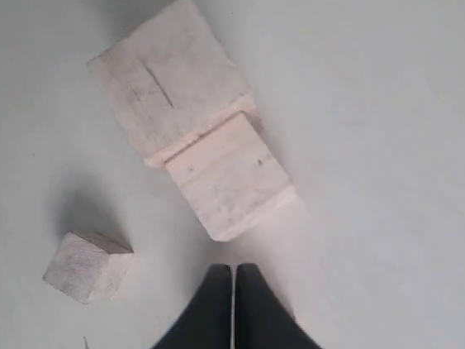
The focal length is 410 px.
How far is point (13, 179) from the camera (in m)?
0.350
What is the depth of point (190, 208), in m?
0.314
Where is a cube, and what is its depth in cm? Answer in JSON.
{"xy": [88, 266], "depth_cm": 28.2}
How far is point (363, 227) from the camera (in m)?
0.285
